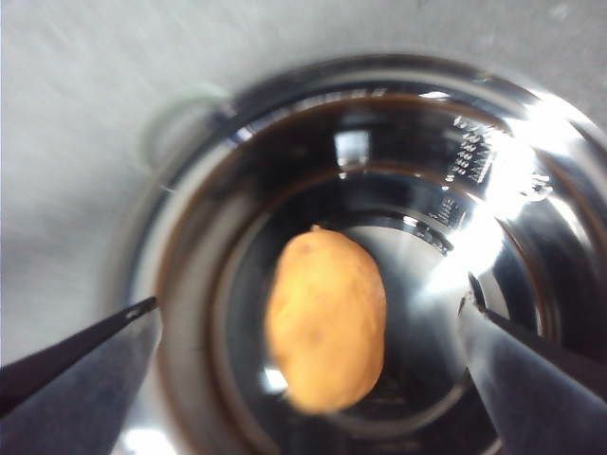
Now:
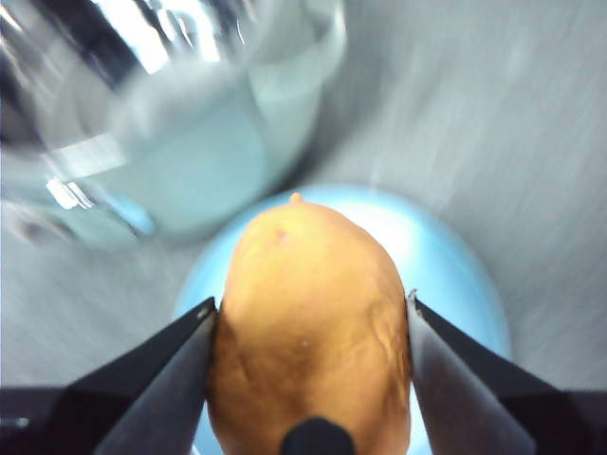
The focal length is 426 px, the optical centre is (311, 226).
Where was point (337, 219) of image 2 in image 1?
moved
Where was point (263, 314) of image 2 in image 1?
moved
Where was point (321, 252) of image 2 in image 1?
moved
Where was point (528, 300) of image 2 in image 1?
out of view
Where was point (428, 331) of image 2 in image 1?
on the gripper
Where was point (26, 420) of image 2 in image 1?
on the gripper
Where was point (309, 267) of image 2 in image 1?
moved
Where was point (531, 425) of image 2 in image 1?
on the gripper
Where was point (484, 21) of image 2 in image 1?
out of view
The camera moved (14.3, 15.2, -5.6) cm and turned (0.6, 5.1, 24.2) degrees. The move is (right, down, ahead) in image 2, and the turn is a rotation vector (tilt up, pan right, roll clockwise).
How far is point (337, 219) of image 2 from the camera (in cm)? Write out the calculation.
Same point in image 1: it moved, so can't triangulate
Depth ≈ 12.4 cm
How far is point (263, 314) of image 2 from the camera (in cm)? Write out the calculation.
Same point in image 1: it moved, so can't triangulate
Depth ≈ 10.4 cm
